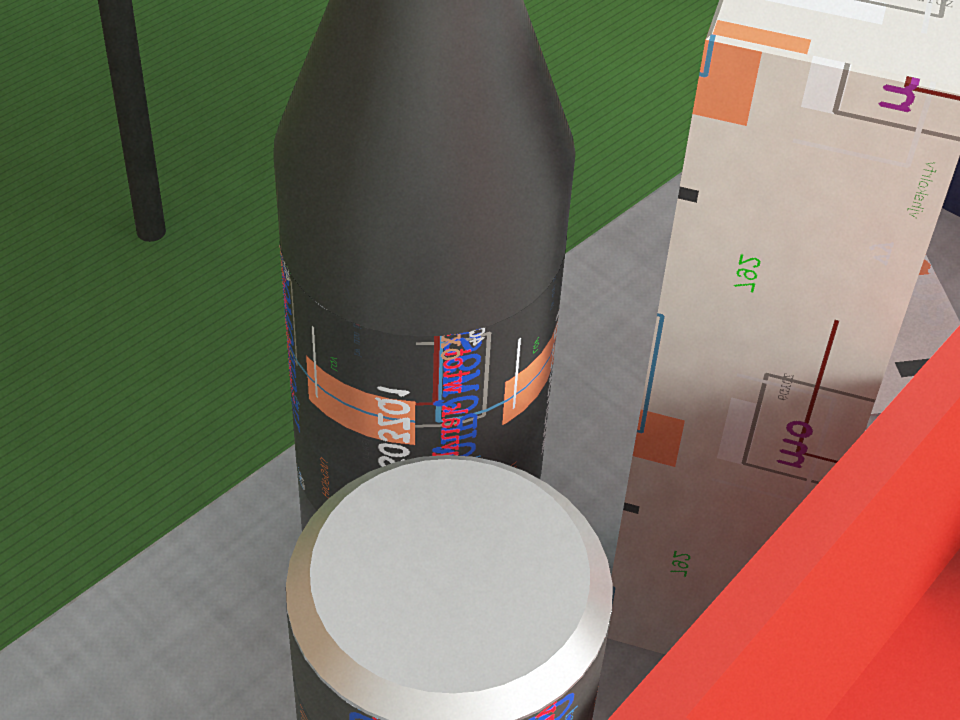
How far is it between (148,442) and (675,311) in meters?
1.12

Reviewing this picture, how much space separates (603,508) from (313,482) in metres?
0.10

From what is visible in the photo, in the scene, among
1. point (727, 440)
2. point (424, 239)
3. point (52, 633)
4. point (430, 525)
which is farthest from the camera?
point (52, 633)

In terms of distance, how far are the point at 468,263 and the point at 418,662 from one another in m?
0.09

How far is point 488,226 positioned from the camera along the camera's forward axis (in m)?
0.30

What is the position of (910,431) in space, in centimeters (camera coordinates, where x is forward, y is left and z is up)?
(30.0, -8.0, -1.3)

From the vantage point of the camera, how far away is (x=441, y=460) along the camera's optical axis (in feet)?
0.90

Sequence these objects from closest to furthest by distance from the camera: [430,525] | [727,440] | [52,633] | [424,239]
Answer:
[430,525]
[424,239]
[727,440]
[52,633]

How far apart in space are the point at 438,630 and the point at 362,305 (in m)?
0.08

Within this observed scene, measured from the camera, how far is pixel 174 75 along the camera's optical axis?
171.3cm

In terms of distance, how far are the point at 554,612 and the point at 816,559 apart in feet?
0.18

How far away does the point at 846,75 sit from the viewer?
0.27m

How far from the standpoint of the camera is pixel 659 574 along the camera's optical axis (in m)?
0.38

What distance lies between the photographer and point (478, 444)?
348mm

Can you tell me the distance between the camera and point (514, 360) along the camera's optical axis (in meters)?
0.33

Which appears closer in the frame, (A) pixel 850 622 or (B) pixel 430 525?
(B) pixel 430 525

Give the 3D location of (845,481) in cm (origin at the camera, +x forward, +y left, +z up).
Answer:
(29.2, -6.6, -2.2)

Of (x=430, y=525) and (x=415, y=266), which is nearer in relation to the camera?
(x=430, y=525)

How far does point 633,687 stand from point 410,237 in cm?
15.2

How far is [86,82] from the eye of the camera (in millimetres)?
1700

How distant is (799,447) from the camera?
1.096 ft

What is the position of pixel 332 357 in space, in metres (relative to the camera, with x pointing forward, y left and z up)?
(0.332, 0.030, 0.001)

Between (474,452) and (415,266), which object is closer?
(415,266)
